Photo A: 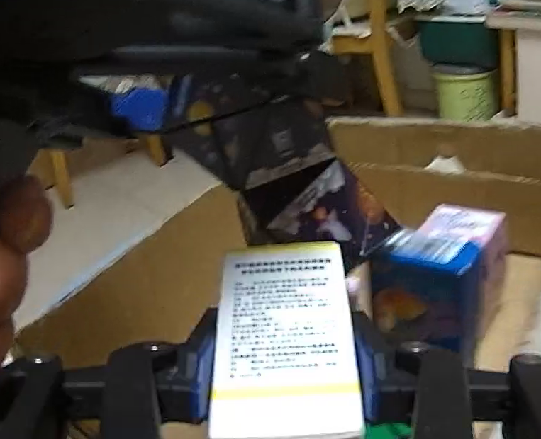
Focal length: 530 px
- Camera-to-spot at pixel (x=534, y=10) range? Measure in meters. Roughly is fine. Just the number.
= 1.2
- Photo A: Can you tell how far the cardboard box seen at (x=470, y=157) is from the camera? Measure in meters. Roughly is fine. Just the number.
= 0.3
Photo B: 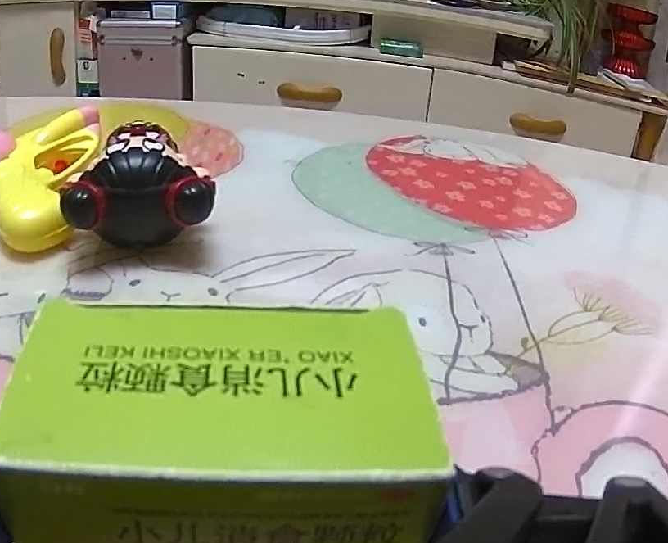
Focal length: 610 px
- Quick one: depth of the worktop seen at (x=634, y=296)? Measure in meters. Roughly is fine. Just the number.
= 0.3
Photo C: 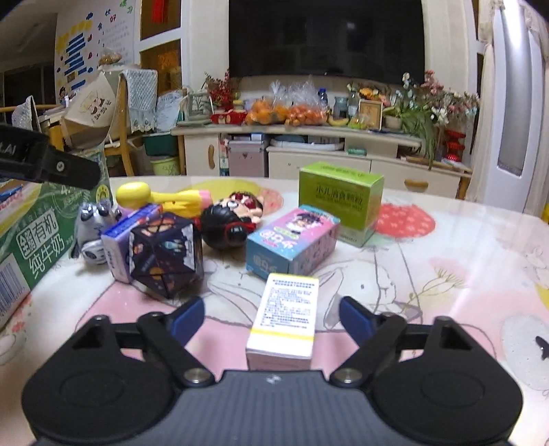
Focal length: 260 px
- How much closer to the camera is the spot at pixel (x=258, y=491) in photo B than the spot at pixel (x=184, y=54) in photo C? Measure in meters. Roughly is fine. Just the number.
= 1.2
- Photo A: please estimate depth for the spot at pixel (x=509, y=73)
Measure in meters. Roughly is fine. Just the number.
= 1.3
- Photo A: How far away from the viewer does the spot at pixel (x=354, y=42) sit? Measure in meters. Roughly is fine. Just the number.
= 1.5
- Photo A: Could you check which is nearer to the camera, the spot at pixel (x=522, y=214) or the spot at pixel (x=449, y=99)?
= spot at pixel (x=522, y=214)
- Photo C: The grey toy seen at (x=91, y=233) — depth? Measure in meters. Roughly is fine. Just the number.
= 0.2
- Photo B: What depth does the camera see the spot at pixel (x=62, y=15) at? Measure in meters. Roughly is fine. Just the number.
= 1.2
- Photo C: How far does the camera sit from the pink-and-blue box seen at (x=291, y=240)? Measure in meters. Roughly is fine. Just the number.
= 0.2
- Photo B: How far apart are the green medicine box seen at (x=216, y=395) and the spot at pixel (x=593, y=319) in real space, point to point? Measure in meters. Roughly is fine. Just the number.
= 0.2
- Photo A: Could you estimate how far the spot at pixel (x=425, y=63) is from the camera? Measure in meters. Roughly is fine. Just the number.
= 1.6
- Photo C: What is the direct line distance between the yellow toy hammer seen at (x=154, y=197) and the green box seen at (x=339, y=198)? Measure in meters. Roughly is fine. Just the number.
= 0.2
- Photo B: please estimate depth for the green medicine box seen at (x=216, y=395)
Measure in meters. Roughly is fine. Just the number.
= 0.1
